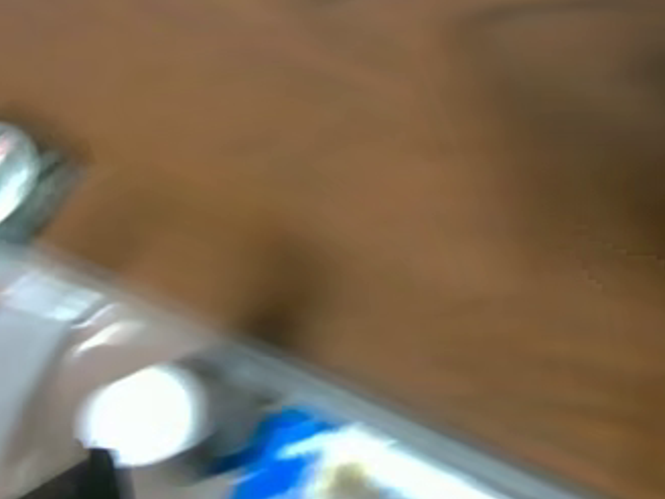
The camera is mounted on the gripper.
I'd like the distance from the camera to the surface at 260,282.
approximately 35.7 centimeters
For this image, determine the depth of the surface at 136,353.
approximately 35.6 centimeters
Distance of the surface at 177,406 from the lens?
approximately 23.2 centimeters
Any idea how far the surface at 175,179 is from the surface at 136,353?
approximately 9.8 centimeters
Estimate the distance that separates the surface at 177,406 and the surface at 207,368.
approximately 11.8 centimeters
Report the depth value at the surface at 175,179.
approximately 38.0 centimeters
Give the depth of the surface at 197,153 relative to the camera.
approximately 38.2 centimeters
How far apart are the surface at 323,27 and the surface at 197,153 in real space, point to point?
approximately 10.4 centimeters
